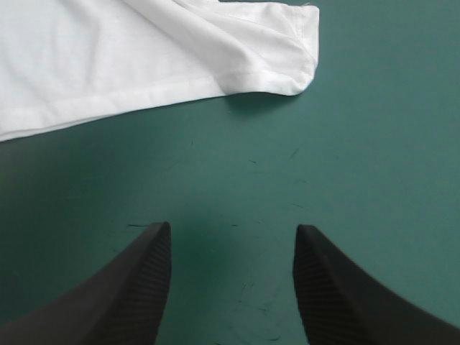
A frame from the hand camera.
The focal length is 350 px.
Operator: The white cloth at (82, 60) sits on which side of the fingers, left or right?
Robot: The answer is left.
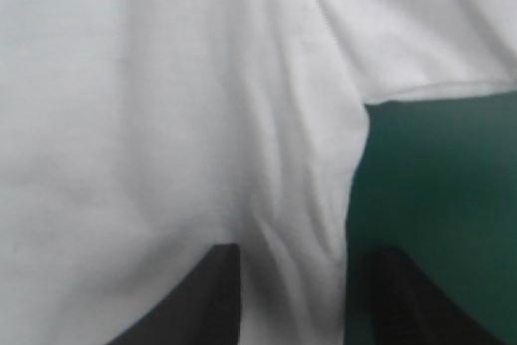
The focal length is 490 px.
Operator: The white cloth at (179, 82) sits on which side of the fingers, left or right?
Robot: The answer is left.
